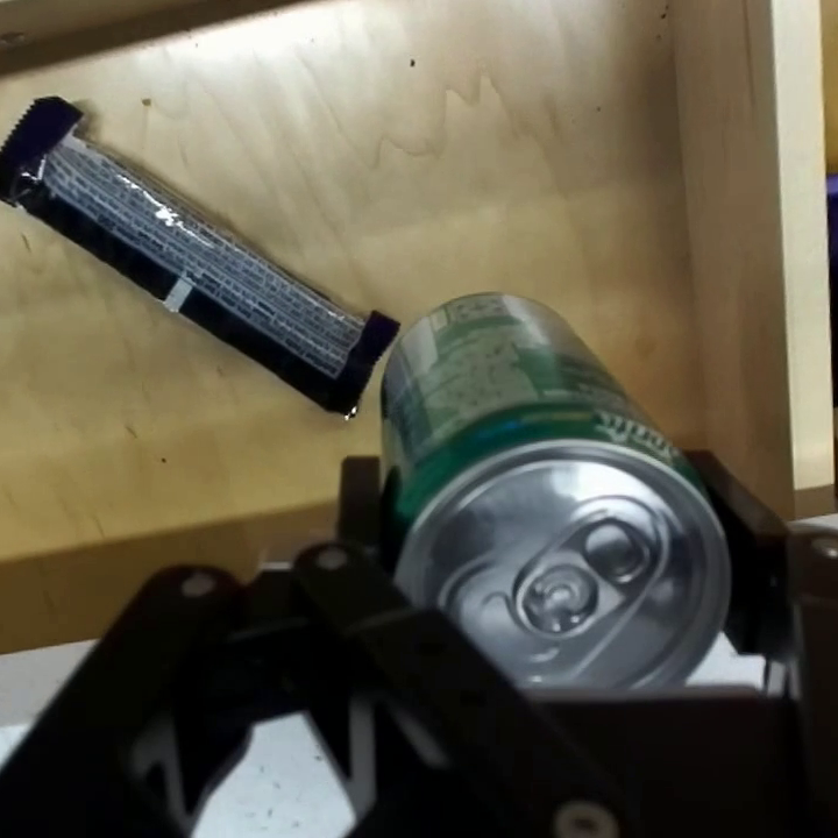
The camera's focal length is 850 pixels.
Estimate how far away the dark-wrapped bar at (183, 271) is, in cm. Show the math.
Physical size ≈ 3.8 cm
Opposite edges: (163, 304), (217, 219)
Apparent size = sqrt((217 - 163)^2 + (304 - 219)^2) = 101 px
Depth = focal length * physical size / apparent size = 850 * 3.8 / 101 = 32.0 cm
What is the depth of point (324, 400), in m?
0.338
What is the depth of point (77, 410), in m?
0.358
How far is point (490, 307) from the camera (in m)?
0.200
